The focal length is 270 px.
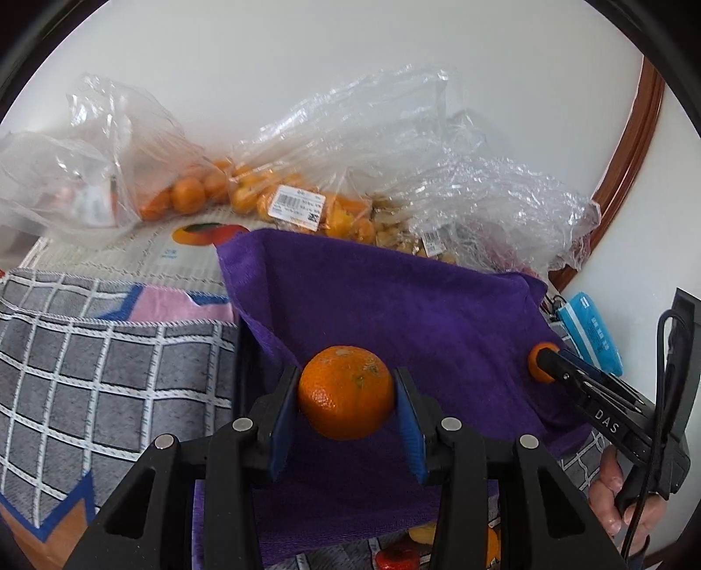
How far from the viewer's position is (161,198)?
0.692ft

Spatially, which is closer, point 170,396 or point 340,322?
point 170,396

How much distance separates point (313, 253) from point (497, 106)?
36.4 cm

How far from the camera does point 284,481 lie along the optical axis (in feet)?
0.362

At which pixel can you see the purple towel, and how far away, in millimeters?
(394, 298), 242 millimeters

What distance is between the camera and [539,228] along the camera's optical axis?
10.12 inches

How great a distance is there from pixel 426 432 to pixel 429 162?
0.999ft

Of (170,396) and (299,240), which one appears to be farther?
(299,240)

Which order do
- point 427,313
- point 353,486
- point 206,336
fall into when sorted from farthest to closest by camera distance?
point 427,313
point 206,336
point 353,486

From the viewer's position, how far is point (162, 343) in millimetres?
145

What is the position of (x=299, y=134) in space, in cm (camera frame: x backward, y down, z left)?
(-23.5, -17.5, 4.7)

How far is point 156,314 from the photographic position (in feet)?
0.513

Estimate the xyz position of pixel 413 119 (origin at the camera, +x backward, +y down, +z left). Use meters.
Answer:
(-0.245, -0.209, -0.077)

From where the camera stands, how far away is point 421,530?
0.335ft

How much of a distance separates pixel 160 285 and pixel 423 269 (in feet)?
0.766

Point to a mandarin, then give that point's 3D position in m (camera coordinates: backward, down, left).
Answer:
(346, 397), at (-0.095, 0.034, 0.000)

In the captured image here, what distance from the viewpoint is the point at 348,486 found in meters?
0.122

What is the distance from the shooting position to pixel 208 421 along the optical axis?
12.4 centimetres

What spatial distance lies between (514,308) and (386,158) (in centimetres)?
23.3
